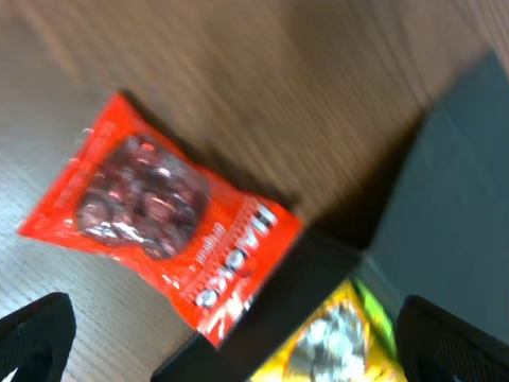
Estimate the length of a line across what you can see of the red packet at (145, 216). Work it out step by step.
Actual size ≈ 16.1 cm
Edges: (69, 163), (256, 293)
Size in the image = √((256 − 69)² + (293 − 163)²) = 228 px
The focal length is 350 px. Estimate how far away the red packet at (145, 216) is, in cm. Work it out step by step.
Distance from the camera = focal length × actual size ÷ size in the image = 350 × 16.1 ÷ 228 = 24.7 cm
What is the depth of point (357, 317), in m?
0.247
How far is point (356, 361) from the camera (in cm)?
25.2
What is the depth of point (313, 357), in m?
0.250
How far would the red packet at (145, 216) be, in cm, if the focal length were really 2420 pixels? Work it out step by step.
Distance from the camera = focal length × actual size ÷ size in the image = 2420 × 16.1 ÷ 228 = 170.9 cm
